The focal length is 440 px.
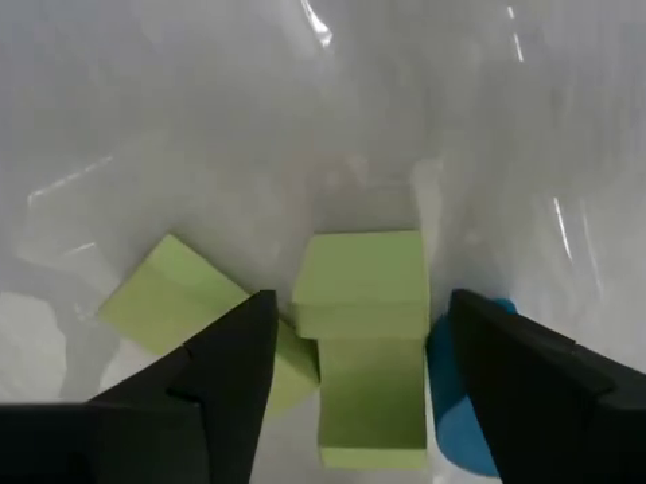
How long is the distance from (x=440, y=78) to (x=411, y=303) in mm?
50

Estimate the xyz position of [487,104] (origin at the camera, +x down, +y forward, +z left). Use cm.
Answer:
(-3.1, 9.8, -3.7)

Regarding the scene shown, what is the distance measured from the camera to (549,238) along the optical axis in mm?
113

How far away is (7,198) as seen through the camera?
0.417 feet

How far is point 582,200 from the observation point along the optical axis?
107mm

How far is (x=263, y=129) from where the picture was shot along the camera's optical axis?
108 millimetres

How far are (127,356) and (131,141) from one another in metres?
0.082

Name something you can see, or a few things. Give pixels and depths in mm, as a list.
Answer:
- blue block [459,395]: 105 mm
- yellow-green block [362,316]: 100 mm

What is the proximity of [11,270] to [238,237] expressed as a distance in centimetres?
7.9

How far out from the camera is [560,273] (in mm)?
119

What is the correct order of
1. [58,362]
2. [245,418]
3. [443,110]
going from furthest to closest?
[58,362], [443,110], [245,418]

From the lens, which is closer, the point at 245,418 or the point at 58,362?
the point at 245,418

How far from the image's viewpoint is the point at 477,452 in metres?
0.108

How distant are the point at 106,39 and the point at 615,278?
5.61 inches

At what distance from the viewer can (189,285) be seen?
11.9cm

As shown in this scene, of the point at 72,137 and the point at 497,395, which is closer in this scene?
the point at 497,395

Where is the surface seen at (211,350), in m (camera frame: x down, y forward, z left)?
(0.018, 0.073, 0.018)

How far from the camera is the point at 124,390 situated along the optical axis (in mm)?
61
